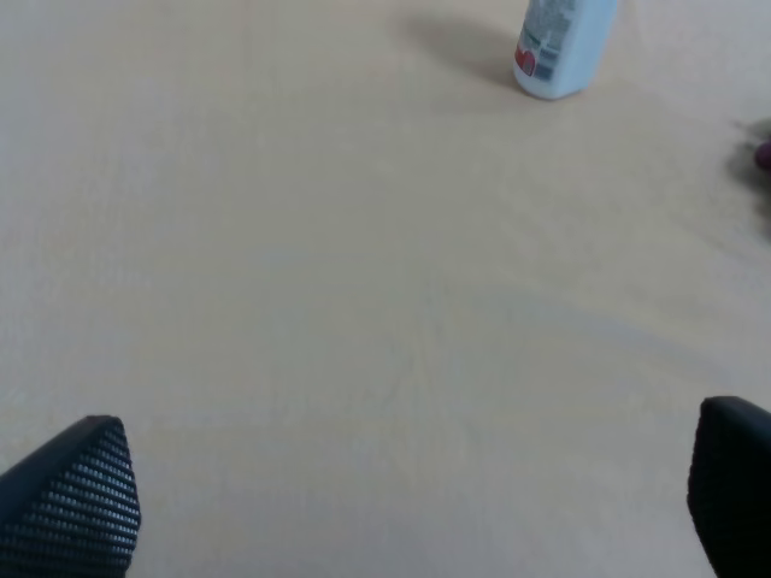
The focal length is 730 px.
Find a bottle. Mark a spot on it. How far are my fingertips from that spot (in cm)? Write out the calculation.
Where the fingertips would meet: pixel (411, 460), depth ~ 12.0 cm
Bottle: pixel (560, 46), depth ~ 49.4 cm
Ahead = object depth - fingertip depth = 49.4 - 12.0 = 37.4 cm
Right of the fingertips ~ 11.1 cm
Down from the fingertips ~ -19.1 cm
Distance = sqrt(ahead**2 + right**2 + down**2) = sqrt(37.4**2 + 11.1**2 + (-19.1)**2) = 43.4 cm
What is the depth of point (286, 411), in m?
0.385
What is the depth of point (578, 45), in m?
0.495
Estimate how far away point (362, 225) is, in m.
0.456
